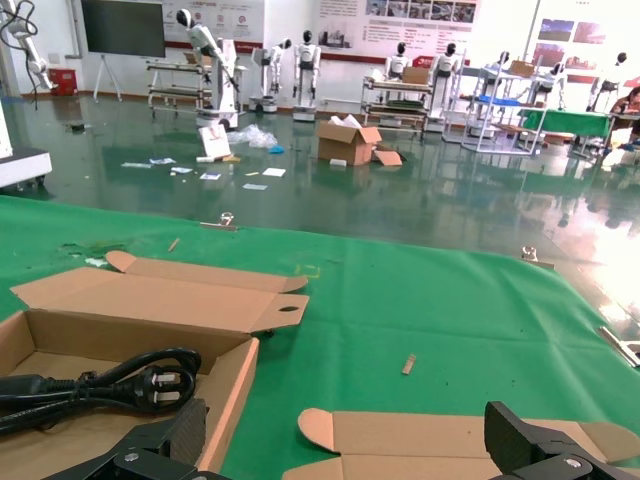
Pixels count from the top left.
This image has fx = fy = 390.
**Question:** Tell me how far into the scene pixel (123,198) sits, measured from the camera.
**Answer:** 273 cm

**Question:** What distance is pixel (600,147) from the camera at?
**Answer:** 471 cm

**Question:** How far do you reckon pixel (123,198) is from pixel (556,78)?
**Answer:** 465 cm

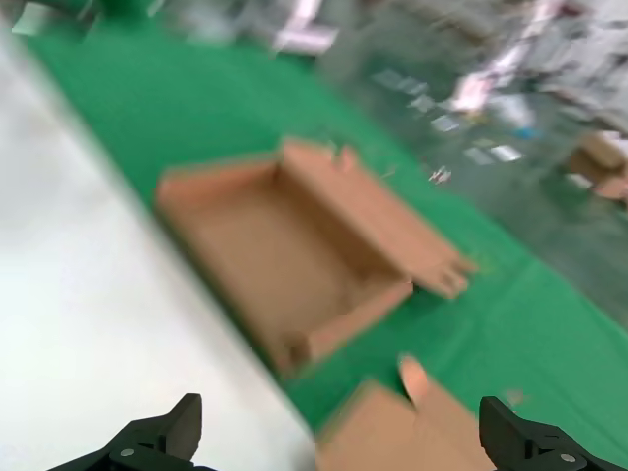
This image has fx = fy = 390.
**Question:** Tell me how far into the scene pixel (57,317) sits, measured from the camera.
**Answer:** 31 cm

**Question:** What distance is pixel (439,417) from the camera at?
**Answer:** 39 cm

**Question:** How far do you reckon pixel (57,317) is from pixel (444,121)?
**Answer:** 332 cm

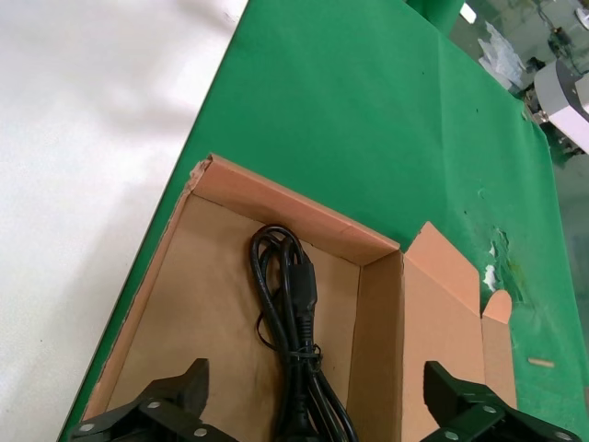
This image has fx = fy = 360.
**Question:** Tell me how far into the scene pixel (47,317) sits, measured from the camera.
**Answer:** 20 cm

**Question:** What distance is pixel (483,363) from the camera at?
**Answer:** 38 cm

**Question:** How far do you reckon pixel (47,317) is from pixel (326,84)?
**Answer:** 34 cm

